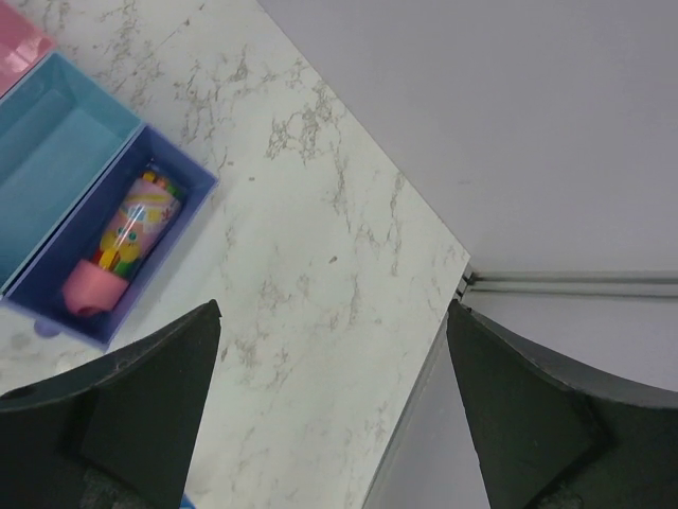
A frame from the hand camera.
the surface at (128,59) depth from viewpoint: 0.391 meters
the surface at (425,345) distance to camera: 0.620 meters
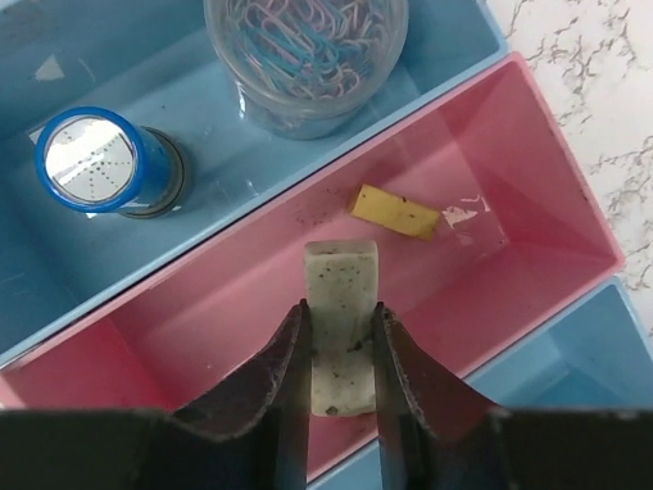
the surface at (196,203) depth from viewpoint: 0.201 meters
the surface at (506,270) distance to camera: 0.193 meters
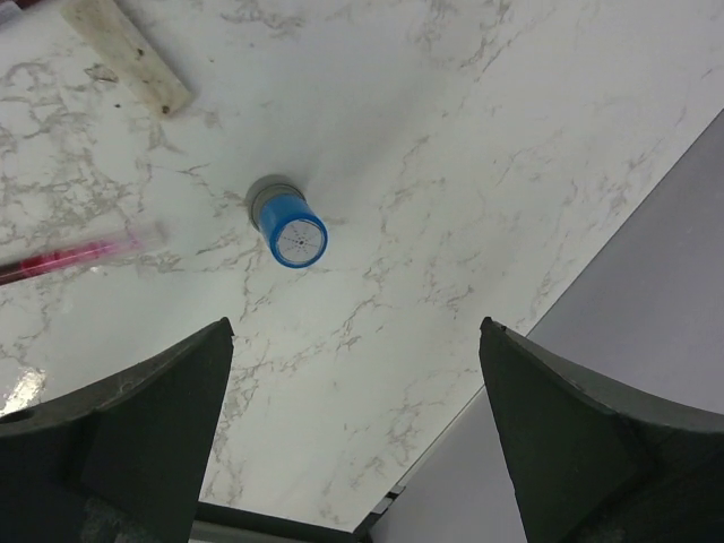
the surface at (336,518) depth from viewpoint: 0.406 meters
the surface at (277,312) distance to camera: 0.289 meters
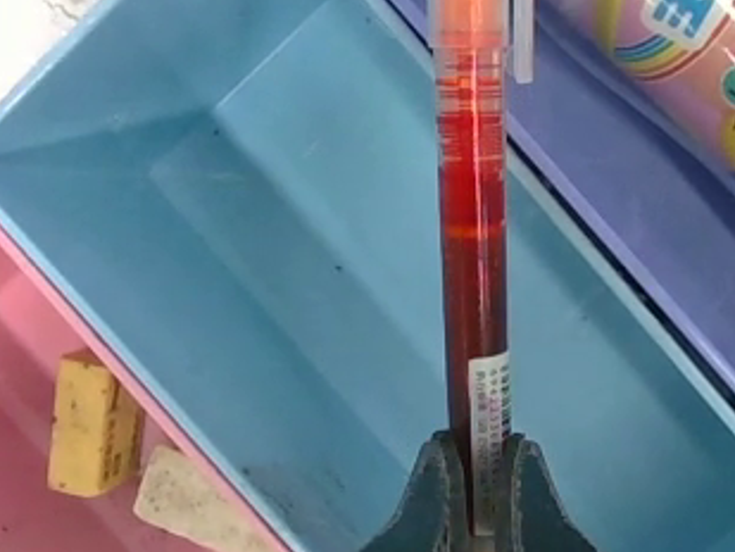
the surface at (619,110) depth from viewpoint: 0.213 meters
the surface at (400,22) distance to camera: 0.151 meters
